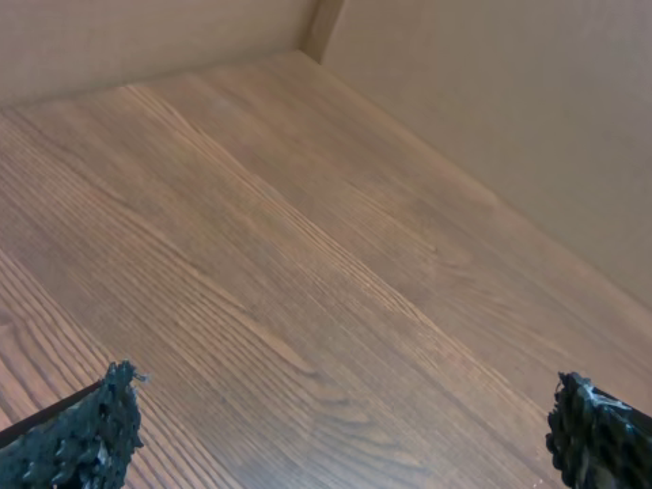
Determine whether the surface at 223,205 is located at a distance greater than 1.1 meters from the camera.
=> no
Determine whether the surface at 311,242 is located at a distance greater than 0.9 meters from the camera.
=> no
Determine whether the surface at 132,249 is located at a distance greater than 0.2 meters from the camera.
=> yes
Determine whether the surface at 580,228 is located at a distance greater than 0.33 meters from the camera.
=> yes
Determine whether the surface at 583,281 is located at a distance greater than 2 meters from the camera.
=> no
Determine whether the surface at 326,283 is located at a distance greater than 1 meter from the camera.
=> no
